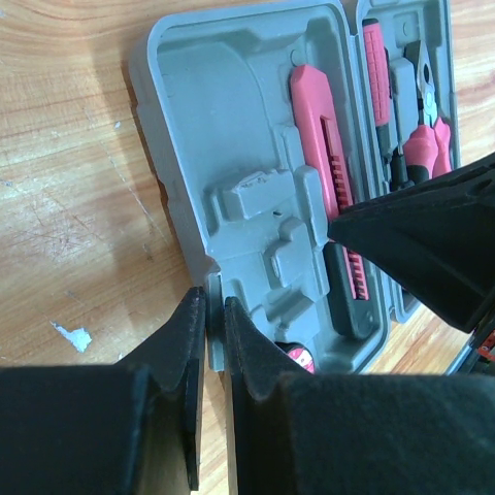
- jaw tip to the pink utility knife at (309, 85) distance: 12 cm
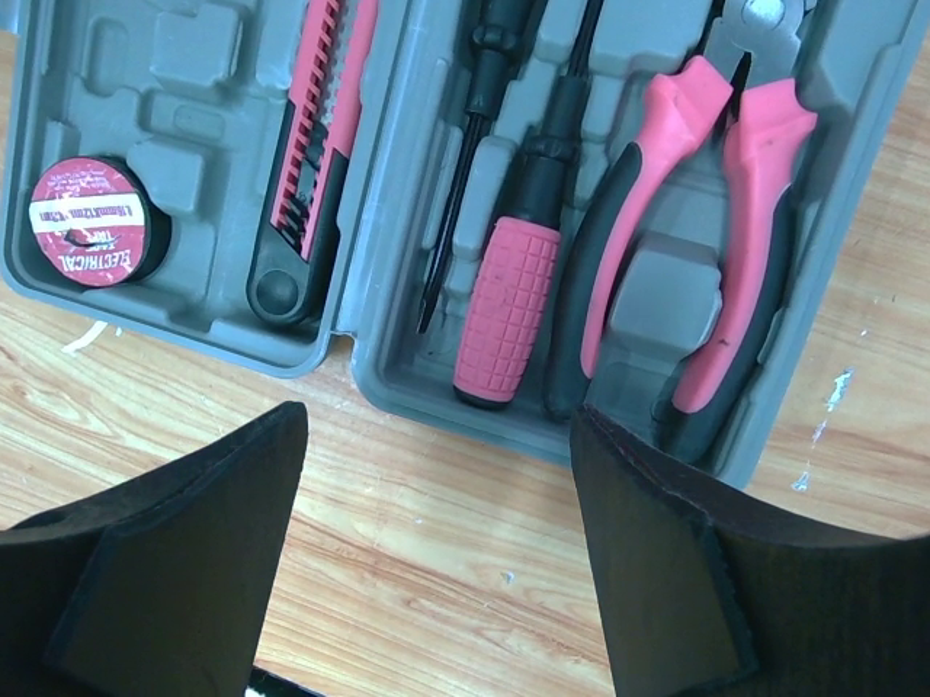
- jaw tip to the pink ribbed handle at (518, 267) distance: 5 cm
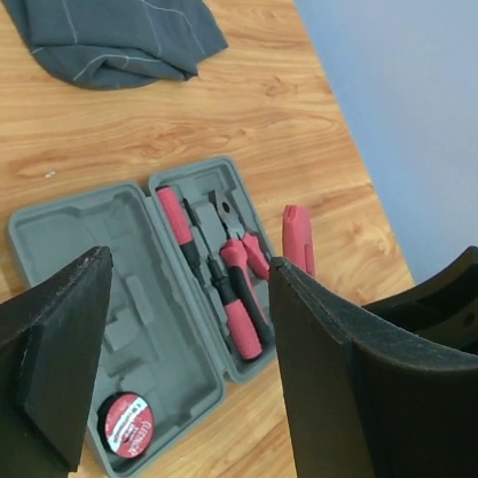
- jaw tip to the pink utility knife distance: 12 cm
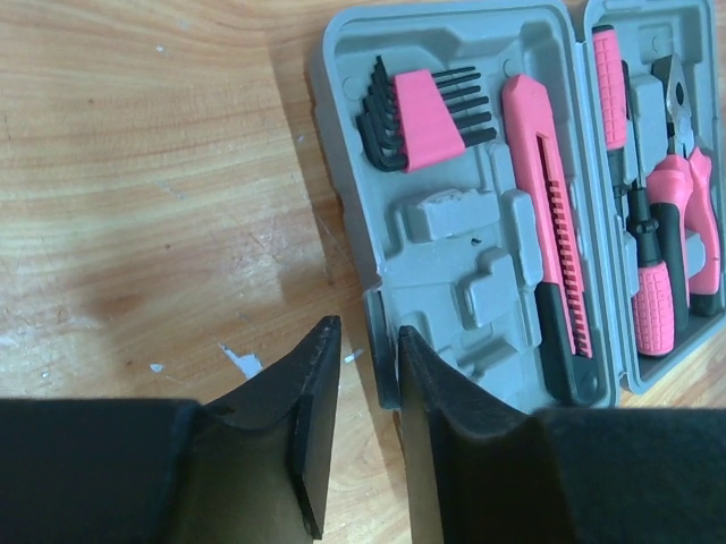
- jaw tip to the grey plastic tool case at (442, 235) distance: 5 cm
